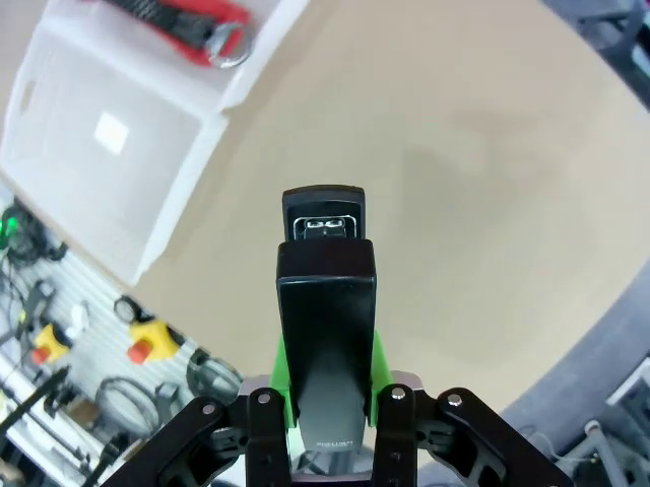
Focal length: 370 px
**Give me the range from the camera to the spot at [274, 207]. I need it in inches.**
15.6 inches.

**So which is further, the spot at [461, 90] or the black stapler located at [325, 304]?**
The spot at [461, 90].

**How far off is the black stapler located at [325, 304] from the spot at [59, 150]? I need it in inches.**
20.2 inches.

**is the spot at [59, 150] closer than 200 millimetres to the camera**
No.

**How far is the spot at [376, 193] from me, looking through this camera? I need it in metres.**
0.372 metres.

